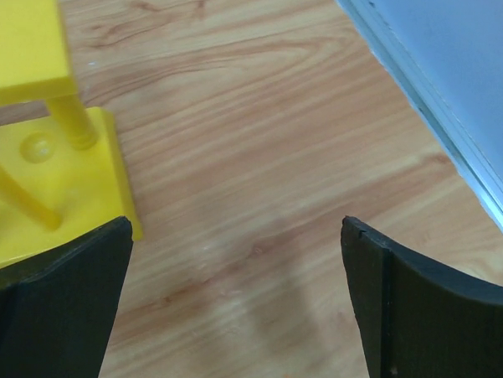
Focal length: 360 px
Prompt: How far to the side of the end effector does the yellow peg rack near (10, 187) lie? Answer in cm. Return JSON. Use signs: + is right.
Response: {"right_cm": -8.0}

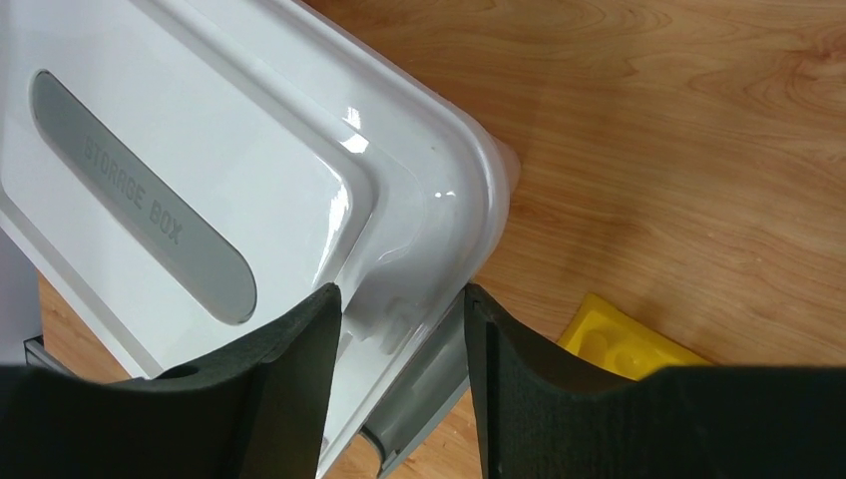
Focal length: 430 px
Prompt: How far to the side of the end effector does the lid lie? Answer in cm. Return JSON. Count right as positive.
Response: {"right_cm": -5.9}

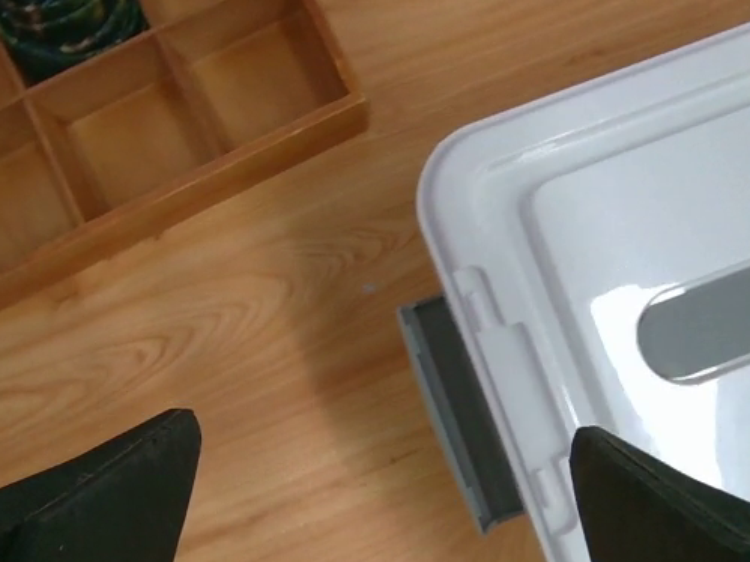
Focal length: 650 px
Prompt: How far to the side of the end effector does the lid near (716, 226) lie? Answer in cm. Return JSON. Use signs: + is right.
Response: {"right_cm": 12.6}

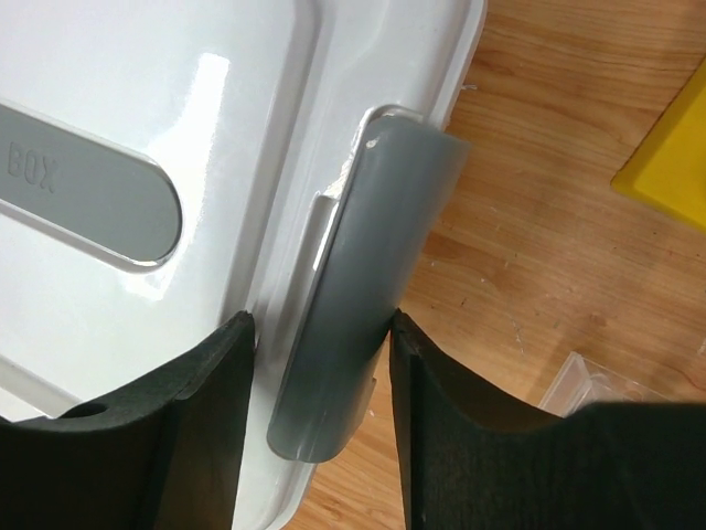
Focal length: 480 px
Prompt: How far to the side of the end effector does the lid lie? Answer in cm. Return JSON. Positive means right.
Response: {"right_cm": -6.1}

